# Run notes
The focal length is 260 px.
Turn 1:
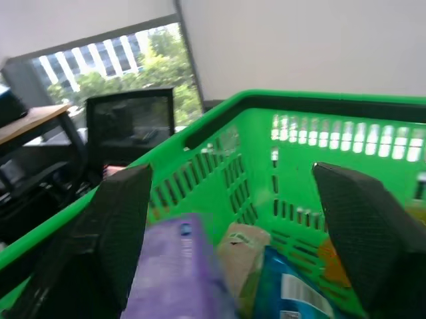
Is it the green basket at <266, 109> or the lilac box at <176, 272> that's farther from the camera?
Probably the green basket.

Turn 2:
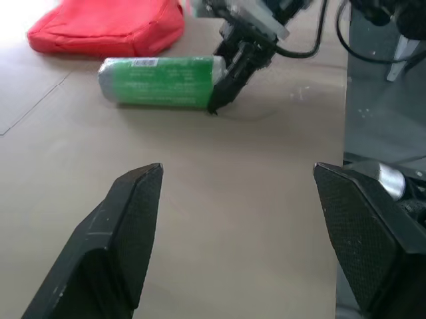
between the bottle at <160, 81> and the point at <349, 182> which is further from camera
The bottle at <160, 81>, it's more distant.

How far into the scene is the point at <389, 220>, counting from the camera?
Its depth is about 6.1 cm.

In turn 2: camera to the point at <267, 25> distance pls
26.0 cm from the camera.

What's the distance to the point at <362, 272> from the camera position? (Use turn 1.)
Roughly 7.1 cm from the viewpoint.

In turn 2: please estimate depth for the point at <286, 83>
Roughly 34.3 cm.

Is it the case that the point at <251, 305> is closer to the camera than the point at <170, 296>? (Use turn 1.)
No.

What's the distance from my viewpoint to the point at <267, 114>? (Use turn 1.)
It's 33.7 cm away.

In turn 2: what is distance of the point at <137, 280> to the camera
The depth is 7.0 cm.

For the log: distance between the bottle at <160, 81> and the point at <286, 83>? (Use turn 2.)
That's roughly 16.3 cm.

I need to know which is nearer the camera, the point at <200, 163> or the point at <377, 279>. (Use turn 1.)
The point at <377, 279> is closest.

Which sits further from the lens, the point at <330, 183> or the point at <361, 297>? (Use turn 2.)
The point at <330, 183> sits farther back.

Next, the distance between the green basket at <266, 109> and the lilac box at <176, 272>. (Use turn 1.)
It comes to 22.8 cm.

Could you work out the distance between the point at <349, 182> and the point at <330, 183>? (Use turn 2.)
Close to 1.4 cm.

